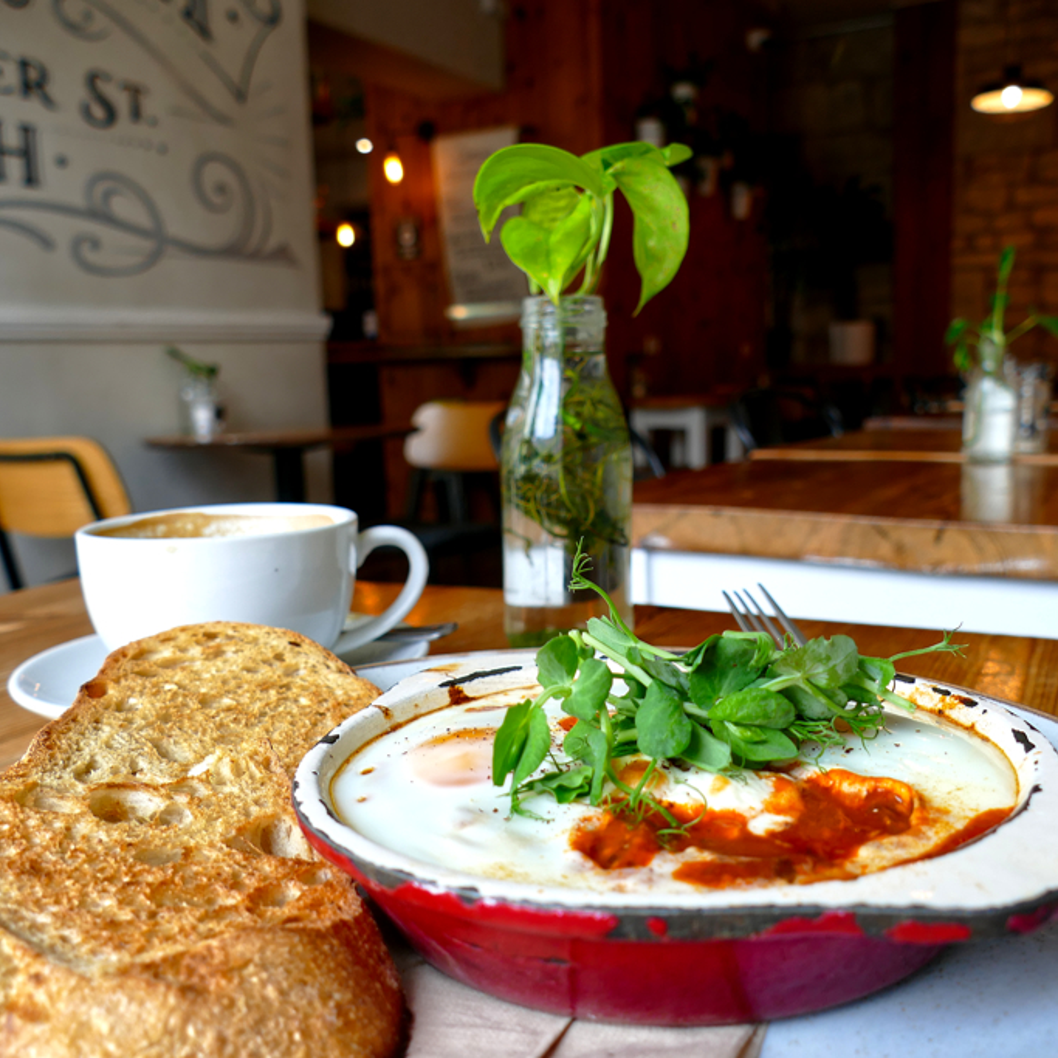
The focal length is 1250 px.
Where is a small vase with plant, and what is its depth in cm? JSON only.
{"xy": [573, 367], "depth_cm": 50.0}
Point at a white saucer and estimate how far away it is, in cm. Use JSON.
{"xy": [89, 654], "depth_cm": 51.0}
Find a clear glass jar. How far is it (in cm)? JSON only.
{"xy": [564, 474], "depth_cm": 49.7}
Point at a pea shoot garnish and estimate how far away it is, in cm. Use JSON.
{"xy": [687, 708], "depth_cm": 30.8}
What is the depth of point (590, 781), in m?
0.293
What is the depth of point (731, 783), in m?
0.295
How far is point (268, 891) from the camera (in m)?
0.288
